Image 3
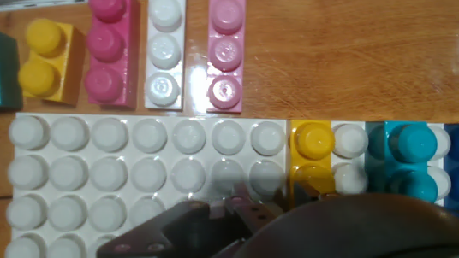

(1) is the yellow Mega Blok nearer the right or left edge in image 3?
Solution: Left
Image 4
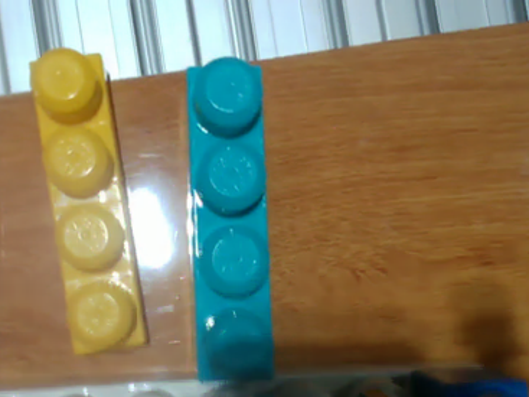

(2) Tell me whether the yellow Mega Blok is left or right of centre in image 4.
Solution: Left
